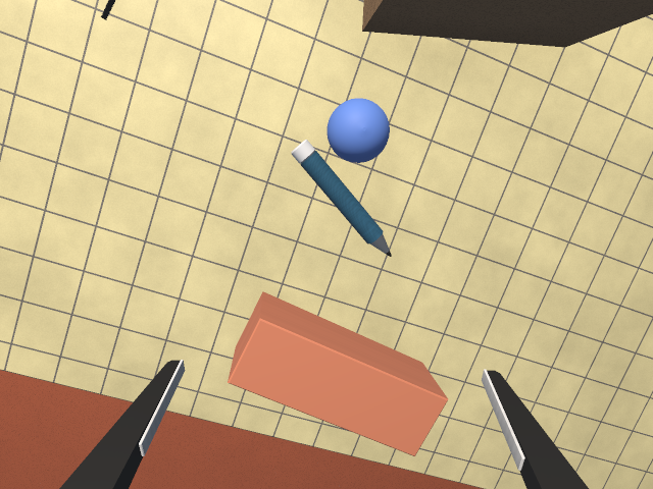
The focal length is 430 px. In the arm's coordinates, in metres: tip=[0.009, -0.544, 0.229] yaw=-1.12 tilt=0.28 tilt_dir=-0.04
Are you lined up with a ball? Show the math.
Ball: at (358, 130)
Where the gripper would land: (303, 254)
Gap right in the picture ≈ 0.031 m
Gap up in the picture ≈ 0.090 m
Picture right, in the arm's axes = (cos(yaw), sin(yaw)) = (cos(-1.12), sin(-1.12)) = (0.436, -0.900)
Picture up, in the arm's axes = (-sin(yaw), cos(yaw)) = (0.900, 0.436)
Move = gap right * picture right + gap up * picture up = 0.031 * (0.436, -0.900) + 0.090 * (0.900, 0.436) = (0.095, 0.011) m
New position = tip + move = (0.009, -0.544) + (0.095, 0.011) = (0.104, -0.533) m
Length of the move = sqrt(0.095^2 + 0.011^2) = 0.096 m
Lined up (within 0.02 m)? 0.096 >= 0.02, so no
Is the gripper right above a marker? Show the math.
Marker: at (340, 196)
Where the gripper would land: (303, 254)
Gap right in the picture ≈ 0.024 m
Gap up in the picture ≈ 0.046 m
Picture right, in the arm's axes = (cos(yaw), sin(yaw)) = (cos(-1.12), sin(-1.12)) = (0.436, -0.900)
Picture up, in the arm's axes = (-sin(yaw), cos(yaw)) = (0.900, 0.436)
Move = gap right * picture right + gap up * picture up = 0.024 * (0.436, -0.900) + 0.046 * (0.900, 0.436) = (0.052, -0.002) m
New position = tip + move = (0.009, -0.544) + (0.052, -0.002) = (0.061, -0.546) m
Length of the move = sqrt(0.052^2 + (-0.002)^2) = 0.052 m
Lined up (within 0.02 m)? 0.052 >= 0.02, so no
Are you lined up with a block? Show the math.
Block: at (336, 375)
Where the gripper would land: (303, 254)
Gap right in the picture ≈ 0.020 m
Gap up in the picture ≈ -0.071 m
Picture right, in the arm's axes = (cos(yaw), sin(yaw)) = (cos(-1.12), sin(-1.12)) = (0.436, -0.900)
Picture up, in the arm's axes = (-sin(yaw), cos(yaw)) = (0.900, 0.436)
Move = gap right * picture right + gap up * picture up = 0.020 * (0.436, -0.900) + (-0.071) * (0.900, 0.436) = (-0.055, -0.049) m
New position = tip + move = (0.009, -0.544) + (-0.055, -0.049) = (-0.046, -0.593) m
Length of the move = sqrt((-0.055)^2 + (-0.049)^2) = 0.074 m
Lined up (within 0.02 m)? 0.074 >= 0.02, so no
